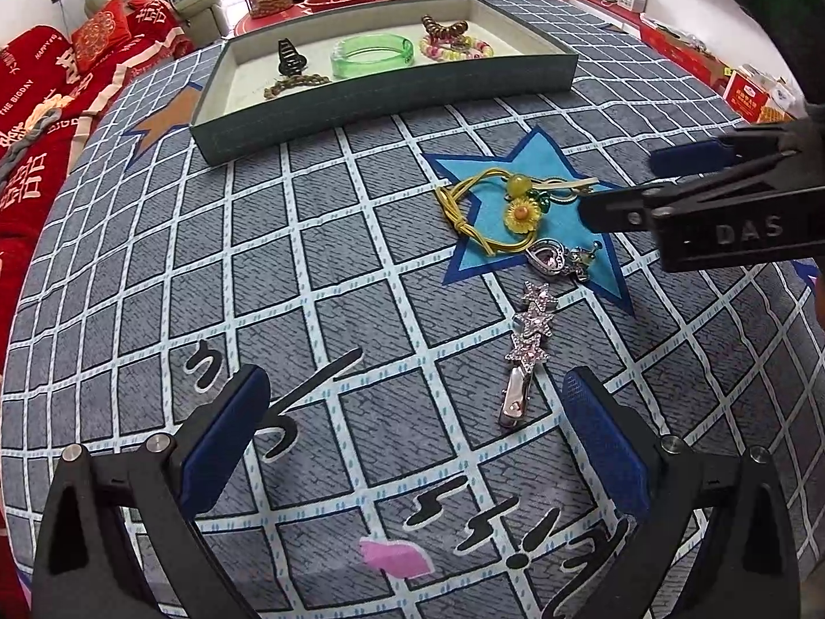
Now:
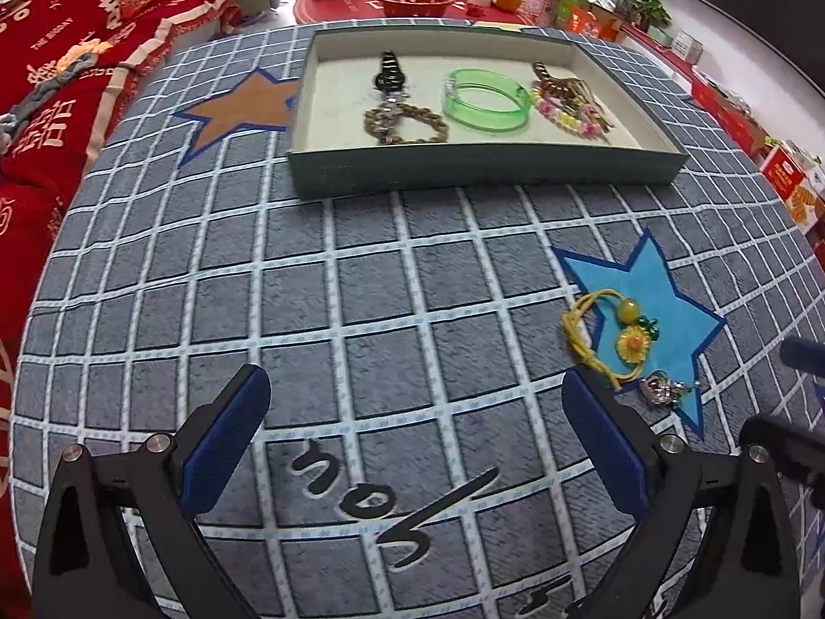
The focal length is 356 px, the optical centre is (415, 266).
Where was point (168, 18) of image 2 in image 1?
[123, 63]
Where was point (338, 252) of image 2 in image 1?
[234, 195]
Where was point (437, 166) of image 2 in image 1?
[313, 109]
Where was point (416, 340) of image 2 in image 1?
[288, 245]
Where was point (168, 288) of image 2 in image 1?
[113, 255]
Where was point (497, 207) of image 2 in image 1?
[371, 133]
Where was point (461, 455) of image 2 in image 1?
[323, 337]
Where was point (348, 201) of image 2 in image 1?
[247, 158]
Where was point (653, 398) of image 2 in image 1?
[544, 268]
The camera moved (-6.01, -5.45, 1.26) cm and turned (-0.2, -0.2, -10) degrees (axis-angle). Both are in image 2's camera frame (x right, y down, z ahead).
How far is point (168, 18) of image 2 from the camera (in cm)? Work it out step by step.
Match in image 1: (123, 63)
Lens distortion: too large to triangulate
Depth ≈ 92.4 cm
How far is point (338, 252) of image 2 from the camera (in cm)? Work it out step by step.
Match in image 1: (234, 195)
Lens distortion: too large to triangulate
Depth ≈ 18.0 cm
